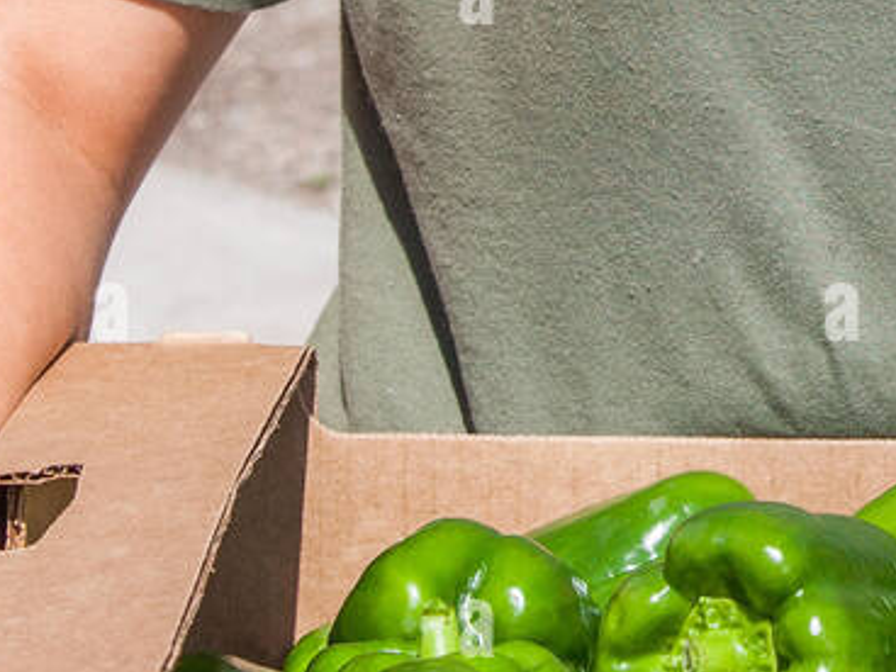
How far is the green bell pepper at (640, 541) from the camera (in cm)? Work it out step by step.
Edge pixels: (582, 598), (740, 480)
Physical span ≈ 11.5 cm
Apparent span = sqrt((740 - 582)^2 + (598 - 480)^2) = 197 px
Focal length ≈ 3700 px
Distance = focal length * physical span / apparent span = 3700 * 11.5 / 197 = 216.0 cm
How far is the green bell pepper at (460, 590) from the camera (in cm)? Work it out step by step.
Edge pixels: (331, 623), (592, 637)
Physical span ≈ 14.7 cm
Apparent span = sqrt((592 - 331)^2 + (637 - 623)^2) = 261 px
Distance = focal length * physical span / apparent span = 3700 * 14.7 / 261 = 208.4 cm
